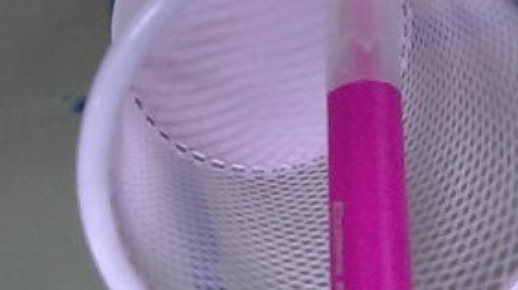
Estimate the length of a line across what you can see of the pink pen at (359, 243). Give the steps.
Real size ≈ 1.4 cm
Edges: (332, 245), (409, 242)
Apparent size = √((409 − 332)² + (245 − 242)²) = 77 px
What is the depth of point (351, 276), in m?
0.15
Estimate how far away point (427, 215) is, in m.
0.19
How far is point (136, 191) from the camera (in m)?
0.17
